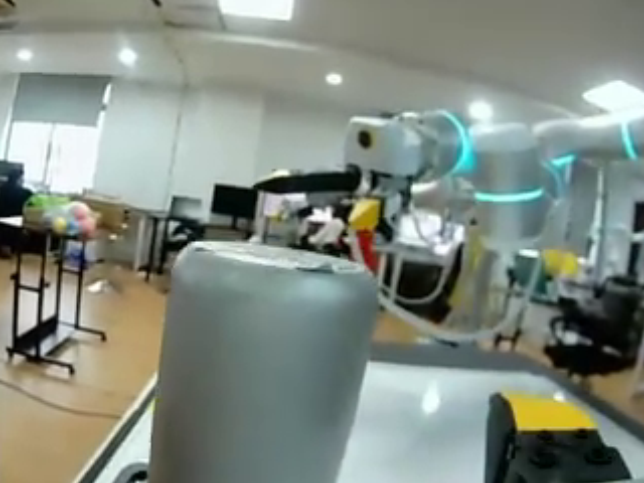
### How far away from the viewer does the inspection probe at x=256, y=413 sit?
0.08 m

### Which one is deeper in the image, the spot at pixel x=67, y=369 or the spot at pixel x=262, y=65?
the spot at pixel x=262, y=65

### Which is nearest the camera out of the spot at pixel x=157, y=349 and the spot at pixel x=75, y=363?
the spot at pixel x=75, y=363

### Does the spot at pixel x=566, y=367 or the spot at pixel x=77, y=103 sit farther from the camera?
the spot at pixel x=77, y=103

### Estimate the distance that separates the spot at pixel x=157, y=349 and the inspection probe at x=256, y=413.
2.80 m

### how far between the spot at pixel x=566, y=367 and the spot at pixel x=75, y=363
2.76 m

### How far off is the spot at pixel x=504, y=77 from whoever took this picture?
3.85 m

